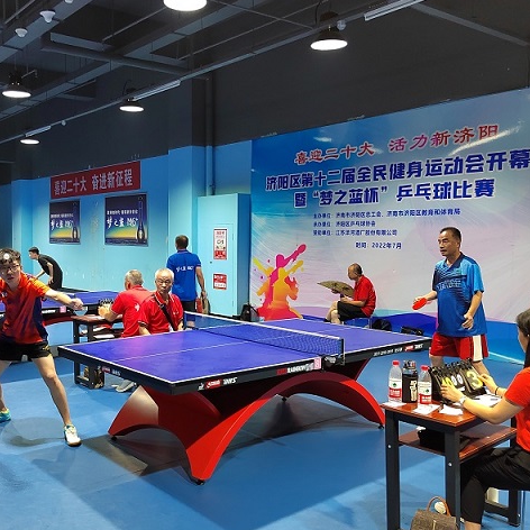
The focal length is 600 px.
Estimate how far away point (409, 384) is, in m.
3.151
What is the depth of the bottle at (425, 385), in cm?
323.6
